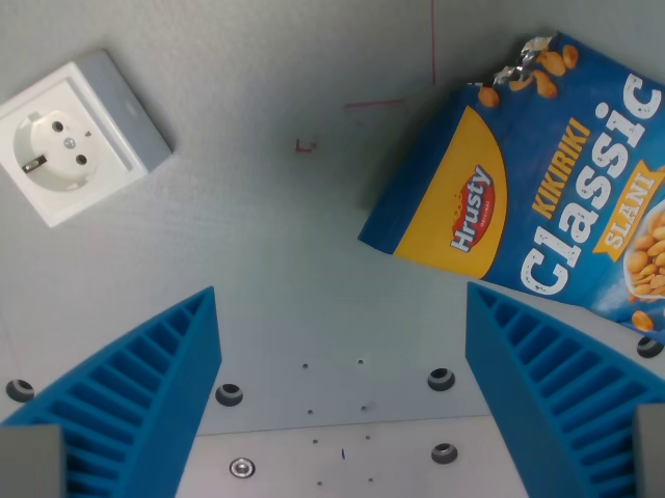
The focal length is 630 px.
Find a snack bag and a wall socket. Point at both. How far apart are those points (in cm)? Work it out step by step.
Snack bag: at (540, 176), depth: about 34.4 cm
Wall socket: at (78, 135), depth: about 31.7 cm
Difference across the image: about 24.0 cm
Depth difference = 34.4 - 31.7 = 2.7 cm
Total distance = sqrt(difference across the image^2 + depth difference^2) = sqrt(24.0^2 + 2.7^2) = 24.2 cm
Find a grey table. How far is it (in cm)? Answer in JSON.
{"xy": [280, 258], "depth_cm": 38.9}
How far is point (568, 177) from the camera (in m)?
0.345
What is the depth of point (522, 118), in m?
0.329
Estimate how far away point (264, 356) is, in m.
0.420
